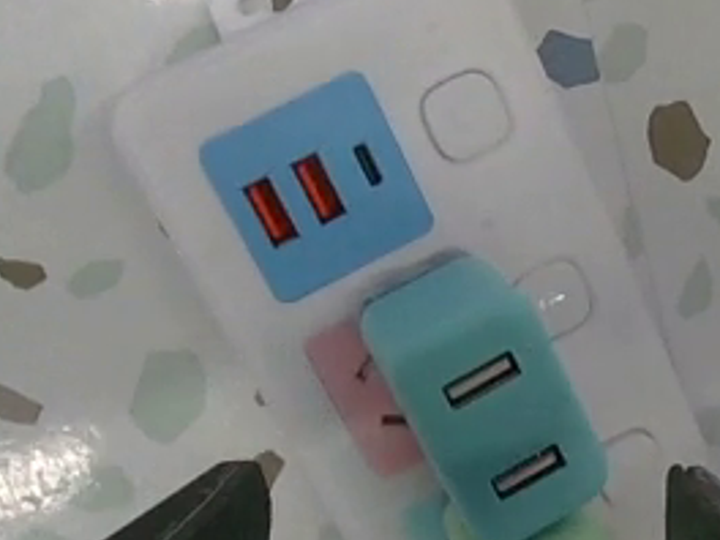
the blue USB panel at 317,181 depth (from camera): 20 centimeters
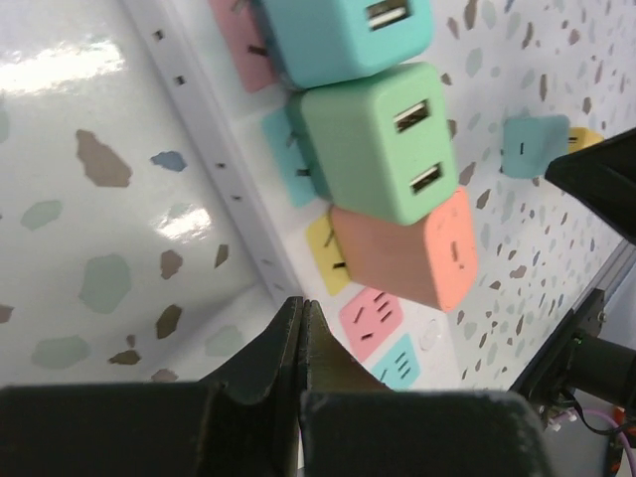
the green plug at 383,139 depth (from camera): 10 centimeters
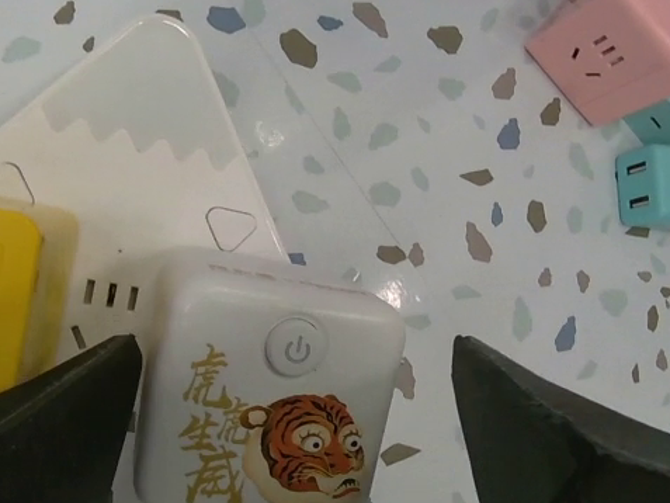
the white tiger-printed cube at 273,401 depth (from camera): 12 centimeters
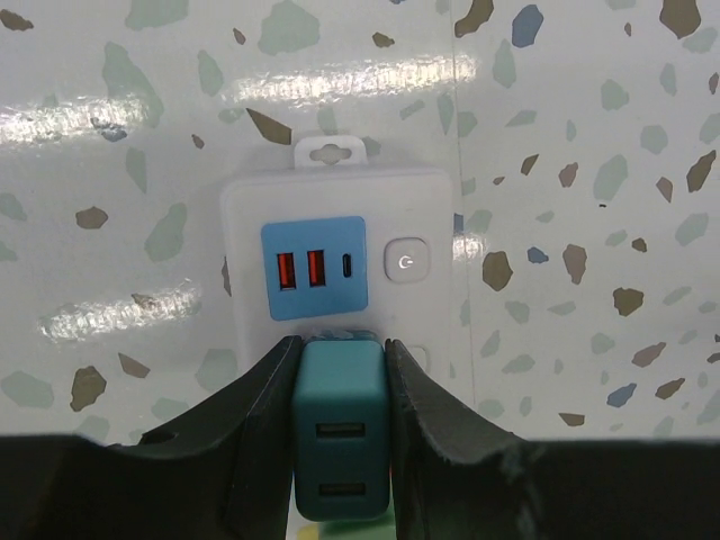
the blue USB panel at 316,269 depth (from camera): 14 centimeters
